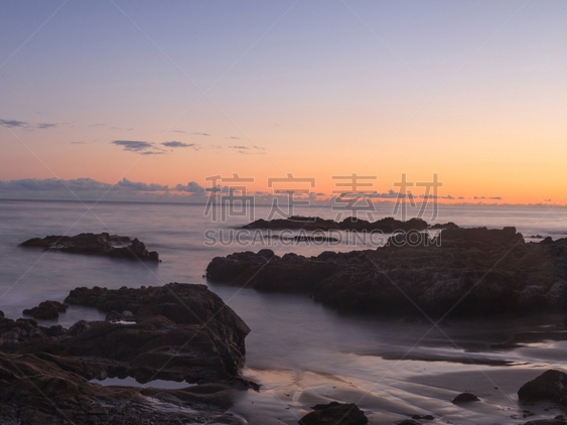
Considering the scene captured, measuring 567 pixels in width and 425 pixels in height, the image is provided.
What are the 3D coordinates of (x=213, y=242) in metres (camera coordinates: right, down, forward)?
(-6.77, 2.91, 47.13)

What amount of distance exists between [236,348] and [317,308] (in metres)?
6.66

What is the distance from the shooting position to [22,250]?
35.7 meters

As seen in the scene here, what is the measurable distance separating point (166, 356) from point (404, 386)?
413cm

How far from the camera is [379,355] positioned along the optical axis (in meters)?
10.8

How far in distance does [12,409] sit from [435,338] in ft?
31.0

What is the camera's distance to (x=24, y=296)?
62.4ft

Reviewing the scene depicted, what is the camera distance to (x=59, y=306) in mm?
15557

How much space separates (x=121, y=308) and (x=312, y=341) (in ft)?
19.9

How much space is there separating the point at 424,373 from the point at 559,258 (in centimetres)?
1258

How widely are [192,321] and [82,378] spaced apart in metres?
3.63

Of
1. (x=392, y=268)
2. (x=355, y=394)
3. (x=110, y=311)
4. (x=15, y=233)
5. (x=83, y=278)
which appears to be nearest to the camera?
(x=355, y=394)

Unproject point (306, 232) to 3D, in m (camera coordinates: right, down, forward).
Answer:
(2.95, 2.45, 59.08)

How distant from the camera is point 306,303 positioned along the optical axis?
17.5m

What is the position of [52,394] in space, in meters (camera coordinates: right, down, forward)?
(-2.68, 2.13, 5.81)

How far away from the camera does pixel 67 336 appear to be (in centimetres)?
999

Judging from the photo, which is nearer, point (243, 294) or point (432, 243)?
point (243, 294)

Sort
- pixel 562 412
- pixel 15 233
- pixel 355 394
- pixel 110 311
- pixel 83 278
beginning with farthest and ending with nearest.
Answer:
1. pixel 15 233
2. pixel 83 278
3. pixel 110 311
4. pixel 355 394
5. pixel 562 412

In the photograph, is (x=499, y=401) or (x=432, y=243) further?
(x=432, y=243)

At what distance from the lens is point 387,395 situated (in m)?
7.73

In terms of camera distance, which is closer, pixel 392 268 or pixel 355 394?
pixel 355 394

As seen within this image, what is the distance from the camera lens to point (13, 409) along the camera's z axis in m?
5.50

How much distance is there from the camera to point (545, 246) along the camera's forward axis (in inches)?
874
